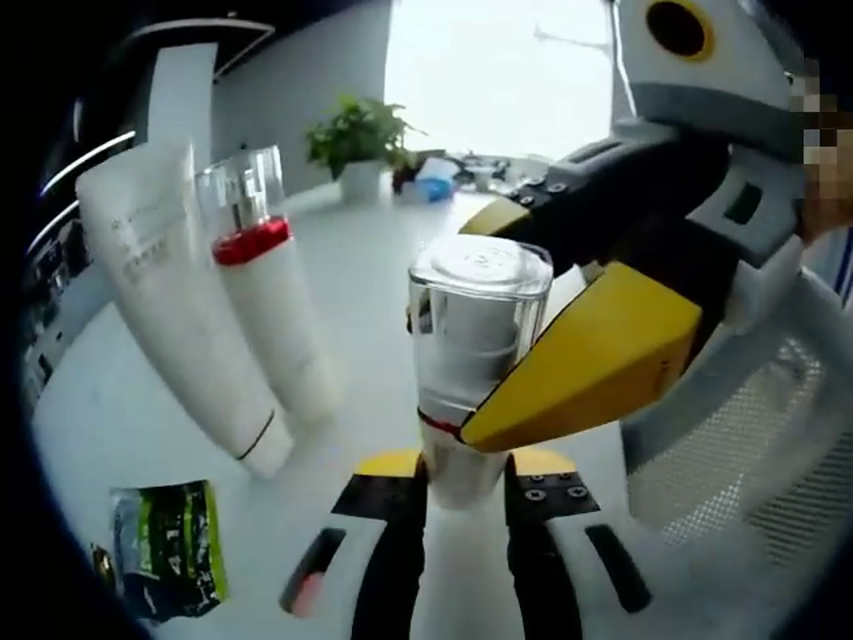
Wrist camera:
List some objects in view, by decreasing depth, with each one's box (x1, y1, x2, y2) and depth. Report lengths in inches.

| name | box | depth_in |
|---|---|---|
| blue plastic object | [415, 177, 453, 203] | 28.3 |
| green potted plant | [307, 96, 412, 201] | 25.6 |
| white squeeze tube | [409, 235, 553, 509] | 2.1 |

